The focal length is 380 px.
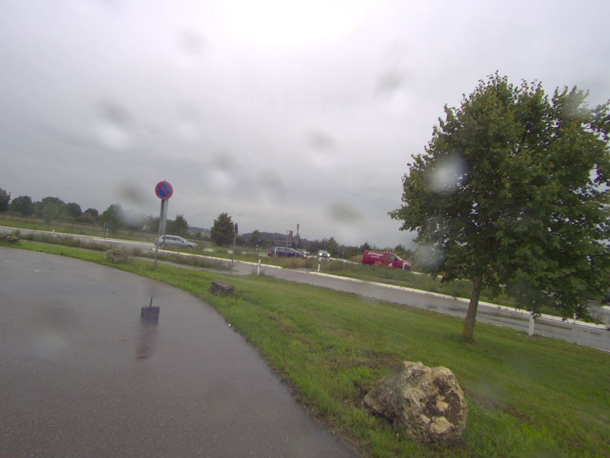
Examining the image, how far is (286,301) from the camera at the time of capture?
8428mm

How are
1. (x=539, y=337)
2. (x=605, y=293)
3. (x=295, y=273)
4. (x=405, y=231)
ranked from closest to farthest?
(x=605, y=293) → (x=405, y=231) → (x=539, y=337) → (x=295, y=273)

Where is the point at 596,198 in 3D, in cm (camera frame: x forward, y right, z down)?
(744, 548, -55)

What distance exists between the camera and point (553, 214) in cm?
771

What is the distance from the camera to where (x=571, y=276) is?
7.73m

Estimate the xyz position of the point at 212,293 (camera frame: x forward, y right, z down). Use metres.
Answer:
(8.47, -2.13, 1.42)

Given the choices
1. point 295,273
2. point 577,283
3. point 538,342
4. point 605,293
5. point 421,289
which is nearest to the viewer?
point 577,283

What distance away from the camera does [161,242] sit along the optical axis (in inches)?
1598

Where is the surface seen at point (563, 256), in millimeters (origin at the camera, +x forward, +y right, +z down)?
(7914, 5197, 544)

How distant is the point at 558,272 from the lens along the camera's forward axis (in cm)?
671

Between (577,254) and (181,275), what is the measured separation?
9.51m

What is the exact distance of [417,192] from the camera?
28.5 ft

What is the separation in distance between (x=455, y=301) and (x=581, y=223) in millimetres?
14531

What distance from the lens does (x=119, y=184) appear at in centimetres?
1158

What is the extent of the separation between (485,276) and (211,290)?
6.00 meters

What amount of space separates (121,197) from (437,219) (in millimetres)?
9435

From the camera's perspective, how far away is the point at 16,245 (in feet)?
45.9

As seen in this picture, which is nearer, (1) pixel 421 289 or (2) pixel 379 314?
(2) pixel 379 314

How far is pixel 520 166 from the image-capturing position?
6984 millimetres

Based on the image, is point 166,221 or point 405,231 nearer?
point 405,231

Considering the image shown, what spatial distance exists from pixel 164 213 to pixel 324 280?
15289 mm

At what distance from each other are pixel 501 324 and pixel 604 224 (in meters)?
8.83

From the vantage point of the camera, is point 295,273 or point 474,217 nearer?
point 474,217
